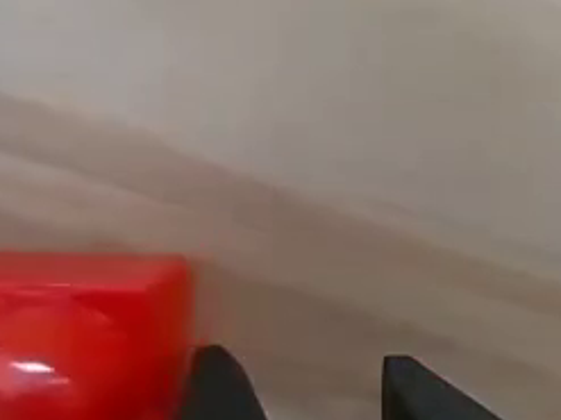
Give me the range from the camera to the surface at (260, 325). about 12.2 centimetres
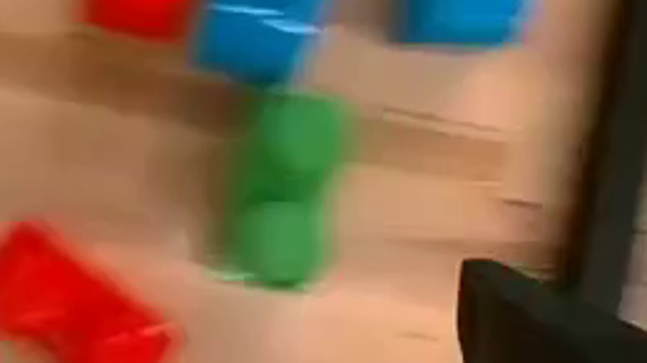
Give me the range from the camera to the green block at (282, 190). about 24.3 centimetres
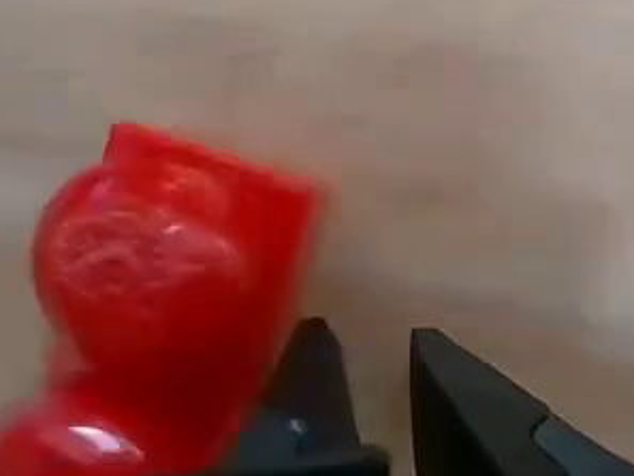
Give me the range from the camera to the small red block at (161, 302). about 9.1 centimetres
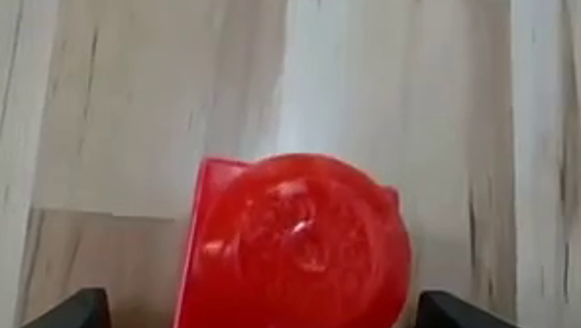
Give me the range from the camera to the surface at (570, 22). about 13.4 centimetres
